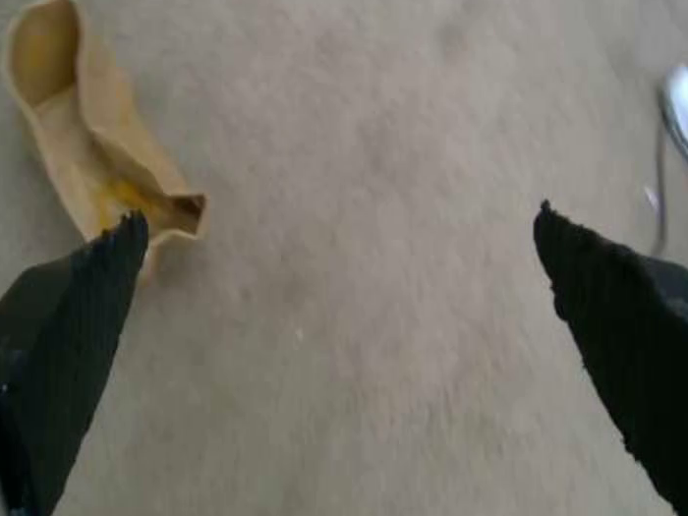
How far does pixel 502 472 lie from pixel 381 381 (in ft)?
0.528

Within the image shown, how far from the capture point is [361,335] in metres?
0.473

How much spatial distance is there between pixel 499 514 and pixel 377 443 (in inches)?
6.07

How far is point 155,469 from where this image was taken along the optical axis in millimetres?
349

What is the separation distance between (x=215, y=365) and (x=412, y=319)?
0.214 metres

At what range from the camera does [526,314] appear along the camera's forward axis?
60.7 cm

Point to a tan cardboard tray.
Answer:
[93, 133]

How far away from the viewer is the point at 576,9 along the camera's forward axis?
890 millimetres

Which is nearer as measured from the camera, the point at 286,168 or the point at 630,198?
the point at 286,168

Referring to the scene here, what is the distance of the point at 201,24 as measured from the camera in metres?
0.463

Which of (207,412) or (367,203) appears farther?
(367,203)

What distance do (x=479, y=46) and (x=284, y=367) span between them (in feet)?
1.574

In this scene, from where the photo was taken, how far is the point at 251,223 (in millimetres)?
439

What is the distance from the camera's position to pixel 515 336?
587 mm

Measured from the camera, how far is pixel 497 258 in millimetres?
605

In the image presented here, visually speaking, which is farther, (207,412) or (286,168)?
(286,168)

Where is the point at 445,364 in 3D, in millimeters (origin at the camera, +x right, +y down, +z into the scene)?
(107, 84, 520)

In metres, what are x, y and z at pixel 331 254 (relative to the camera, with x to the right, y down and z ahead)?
(-0.013, -0.003, 0.479)
